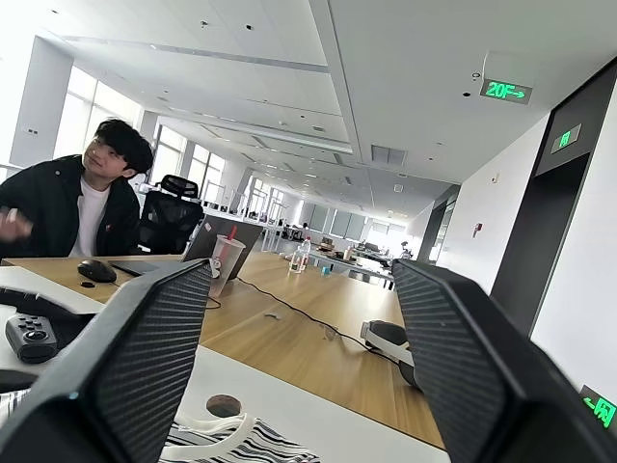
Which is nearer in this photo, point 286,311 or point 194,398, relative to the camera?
point 194,398

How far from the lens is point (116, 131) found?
1.013m

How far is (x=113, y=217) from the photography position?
44.80 inches

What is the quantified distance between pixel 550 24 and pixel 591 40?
273mm

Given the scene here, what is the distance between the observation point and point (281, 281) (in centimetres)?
125.3

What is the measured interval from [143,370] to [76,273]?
33.69 inches

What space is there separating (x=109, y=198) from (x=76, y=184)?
0.361 ft

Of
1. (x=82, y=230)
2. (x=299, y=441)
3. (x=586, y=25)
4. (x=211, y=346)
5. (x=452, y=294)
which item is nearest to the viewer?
(x=452, y=294)

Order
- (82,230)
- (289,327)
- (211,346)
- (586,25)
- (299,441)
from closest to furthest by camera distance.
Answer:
(299,441) < (211,346) < (289,327) < (82,230) < (586,25)

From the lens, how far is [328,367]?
24.00 inches

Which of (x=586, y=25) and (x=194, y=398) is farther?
(x=586, y=25)

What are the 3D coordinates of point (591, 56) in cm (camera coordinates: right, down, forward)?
(180.6, -122.2, 179.7)

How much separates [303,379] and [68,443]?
535mm

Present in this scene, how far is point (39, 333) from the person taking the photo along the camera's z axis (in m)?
0.387

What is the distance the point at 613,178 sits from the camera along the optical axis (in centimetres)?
150.7

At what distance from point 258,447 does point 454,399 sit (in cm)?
34.9

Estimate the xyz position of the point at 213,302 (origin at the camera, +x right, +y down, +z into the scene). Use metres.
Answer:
(-0.252, 0.144, 0.796)

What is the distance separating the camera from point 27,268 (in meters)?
0.678

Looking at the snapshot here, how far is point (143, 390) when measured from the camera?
65 mm

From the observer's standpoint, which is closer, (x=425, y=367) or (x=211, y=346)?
(x=425, y=367)

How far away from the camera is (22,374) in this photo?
277mm

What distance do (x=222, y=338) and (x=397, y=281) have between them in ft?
1.901

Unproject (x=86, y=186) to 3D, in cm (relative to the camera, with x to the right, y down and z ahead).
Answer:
(-78.5, -22.5, 104.8)
